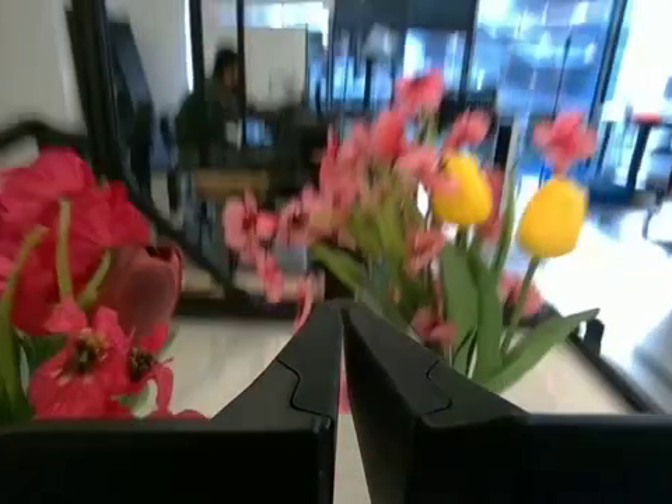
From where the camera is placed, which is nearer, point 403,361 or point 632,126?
point 403,361

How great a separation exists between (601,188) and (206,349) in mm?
4688

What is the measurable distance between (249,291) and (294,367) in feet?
2.325

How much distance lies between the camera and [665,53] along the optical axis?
4.021 m

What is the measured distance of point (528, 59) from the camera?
423.6cm

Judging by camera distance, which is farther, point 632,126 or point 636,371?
point 632,126

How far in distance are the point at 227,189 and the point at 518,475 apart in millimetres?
1867

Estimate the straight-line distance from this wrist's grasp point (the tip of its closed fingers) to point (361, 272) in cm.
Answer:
17.5

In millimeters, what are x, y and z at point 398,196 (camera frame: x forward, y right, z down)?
(275, 37, -33)

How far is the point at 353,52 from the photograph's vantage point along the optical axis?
4.135 meters

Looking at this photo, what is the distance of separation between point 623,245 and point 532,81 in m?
1.684

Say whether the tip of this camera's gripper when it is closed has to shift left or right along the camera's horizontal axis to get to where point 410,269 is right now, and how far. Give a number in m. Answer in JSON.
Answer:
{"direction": "right", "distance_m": 0.040}

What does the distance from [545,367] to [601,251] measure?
3.371m

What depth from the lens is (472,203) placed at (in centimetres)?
26.8

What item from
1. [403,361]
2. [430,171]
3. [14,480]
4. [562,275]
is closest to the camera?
[14,480]

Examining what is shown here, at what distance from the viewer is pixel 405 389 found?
6.7 centimetres

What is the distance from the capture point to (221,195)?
72.21 inches

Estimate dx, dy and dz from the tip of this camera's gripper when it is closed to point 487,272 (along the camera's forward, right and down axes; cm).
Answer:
(17.0, 8.7, -0.6)

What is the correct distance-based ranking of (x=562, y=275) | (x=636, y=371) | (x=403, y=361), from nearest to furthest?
(x=403, y=361), (x=636, y=371), (x=562, y=275)

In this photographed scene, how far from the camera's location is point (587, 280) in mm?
3066

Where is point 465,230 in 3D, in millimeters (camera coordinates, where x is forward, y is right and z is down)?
(277, 76, -13)

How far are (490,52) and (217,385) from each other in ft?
14.508

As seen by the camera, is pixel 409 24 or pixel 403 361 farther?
pixel 409 24

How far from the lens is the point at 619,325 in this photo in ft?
8.327

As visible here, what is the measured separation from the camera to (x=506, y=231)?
0.283 metres

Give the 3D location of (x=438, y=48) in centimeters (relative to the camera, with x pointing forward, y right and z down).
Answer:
(420.8, 93.3, -185.9)

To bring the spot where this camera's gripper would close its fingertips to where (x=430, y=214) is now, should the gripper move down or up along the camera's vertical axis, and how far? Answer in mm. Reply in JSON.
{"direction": "up", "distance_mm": 40}
